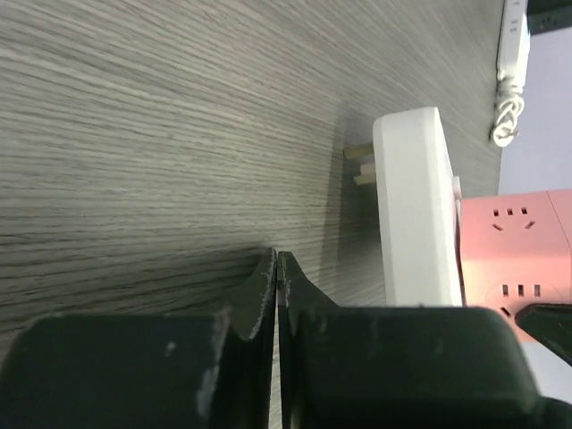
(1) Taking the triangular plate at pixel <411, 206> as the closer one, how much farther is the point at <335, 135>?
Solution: About 1.1 inches
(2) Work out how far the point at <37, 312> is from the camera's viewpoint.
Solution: About 3.4 inches
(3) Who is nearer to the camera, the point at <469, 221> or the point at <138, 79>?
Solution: The point at <138, 79>
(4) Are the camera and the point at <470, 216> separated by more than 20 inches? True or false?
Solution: False
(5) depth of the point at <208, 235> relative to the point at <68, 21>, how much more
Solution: About 1.6 inches
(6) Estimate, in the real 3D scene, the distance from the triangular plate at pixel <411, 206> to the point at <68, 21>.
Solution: About 5.6 inches
